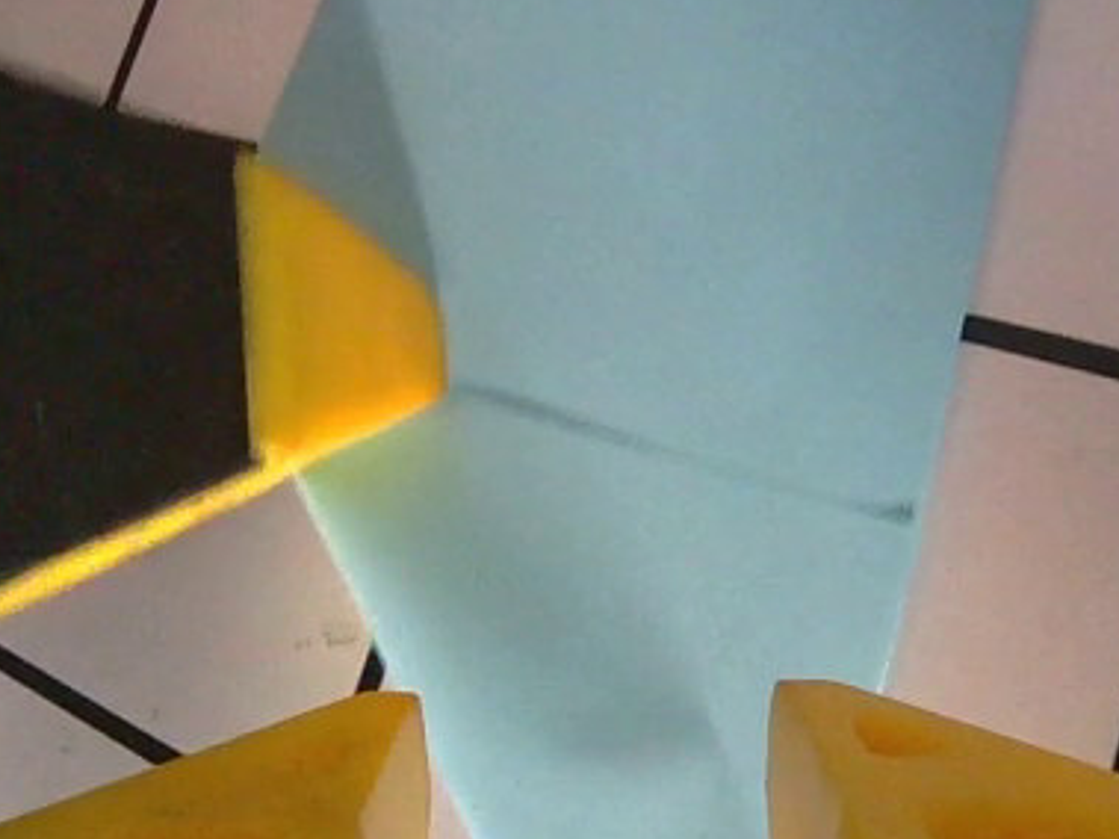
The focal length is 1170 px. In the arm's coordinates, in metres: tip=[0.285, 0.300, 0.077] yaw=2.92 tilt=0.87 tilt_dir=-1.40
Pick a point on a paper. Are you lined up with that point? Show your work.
Paper: at (662, 57)
Spot straight below the gripper: (798, 730)
Error right in the image ≈ -0.012 m
Error up in the image ≈ 0.099 m
Image right, in the arm's axes = (cos(yaw), sin(yaw)) = (cos(2.92), sin(2.92)) = (-0.976, 0.220)
Image up, in the arm's axes = (-sin(yaw), cos(yaw)) = (-0.220, -0.976)
Move = error right × image right + error up × image up = -0.012 × (-0.976, 0.220) + 0.099 × (-0.220, -0.976) = (-0.010, -0.099) m
Goal = tip + move = (0.285, 0.300) + (-0.010, -0.099) = (0.275, 0.201) m
Distance to move = √((-0.010)² + (-0.099)²) = 0.100 m
Lined up (within 0.02 m)? 0.100 ≥ 0.02, so no
